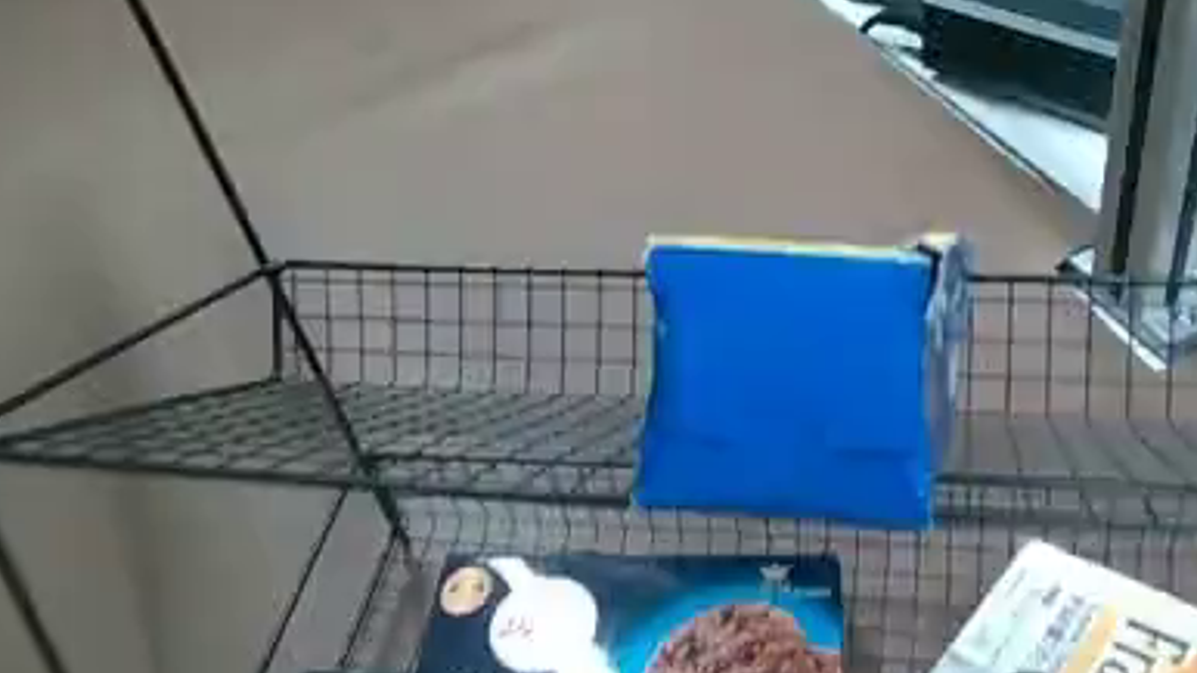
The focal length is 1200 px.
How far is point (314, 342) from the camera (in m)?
0.66
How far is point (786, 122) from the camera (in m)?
0.76
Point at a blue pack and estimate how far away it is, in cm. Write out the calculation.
Location: (801, 395)
Edge pixels: (796, 516), (808, 246)
Span in the image = √((808 − 796)² + (516 − 246)²) = 270 px
True span ≈ 5.2 cm
Distance = focal length × true span ÷ span in the image = 1200 × 5.2 ÷ 270 = 23.1 cm
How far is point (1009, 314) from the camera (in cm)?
57.8
